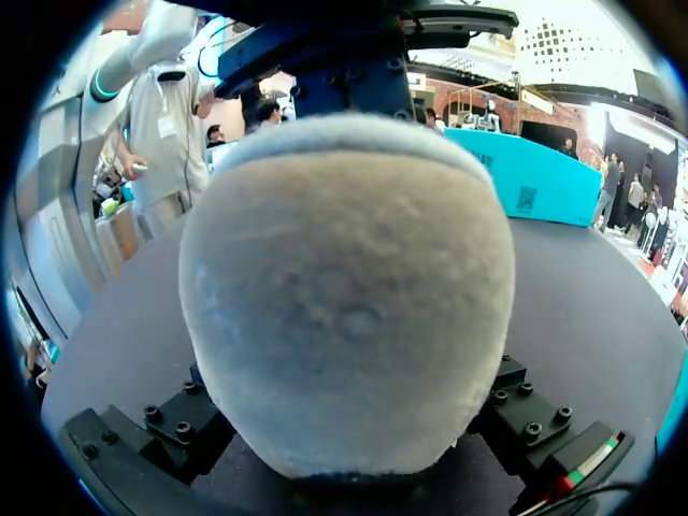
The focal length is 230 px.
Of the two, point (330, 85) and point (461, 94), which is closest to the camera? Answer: Point (330, 85)
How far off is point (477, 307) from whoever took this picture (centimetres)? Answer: 4.2 cm
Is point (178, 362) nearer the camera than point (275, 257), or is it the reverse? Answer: Point (275, 257)
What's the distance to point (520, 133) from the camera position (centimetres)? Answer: 407.5 cm
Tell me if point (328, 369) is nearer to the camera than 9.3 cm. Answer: Yes
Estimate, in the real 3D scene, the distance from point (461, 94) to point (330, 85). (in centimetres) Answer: 647.6 cm
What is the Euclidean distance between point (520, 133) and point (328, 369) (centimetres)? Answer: 682.0 cm
